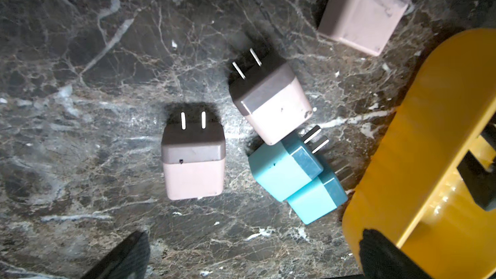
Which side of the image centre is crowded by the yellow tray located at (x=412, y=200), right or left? right
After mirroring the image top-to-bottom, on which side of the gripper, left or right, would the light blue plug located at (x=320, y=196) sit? right
